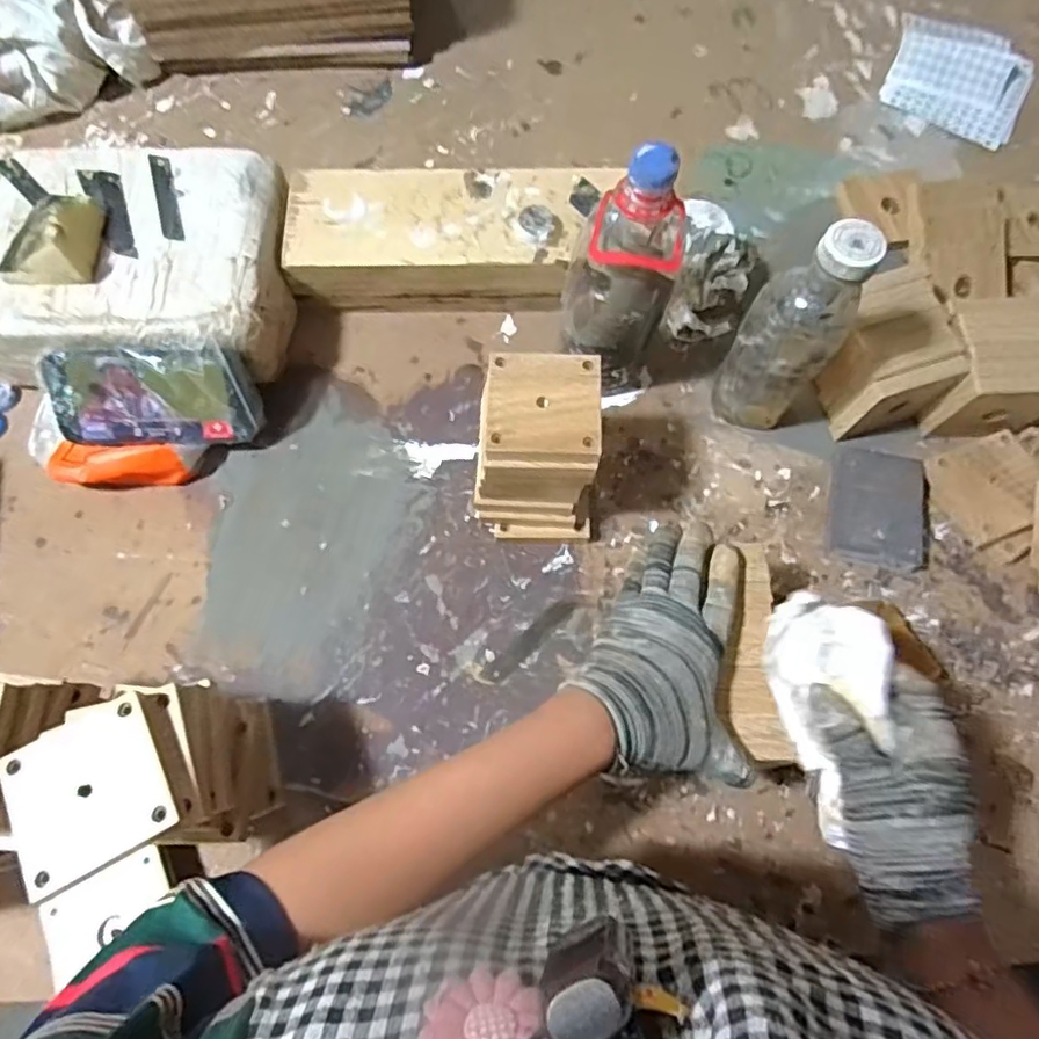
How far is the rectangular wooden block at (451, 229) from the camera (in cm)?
65.2
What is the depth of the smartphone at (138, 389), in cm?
58.2
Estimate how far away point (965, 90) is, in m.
0.738
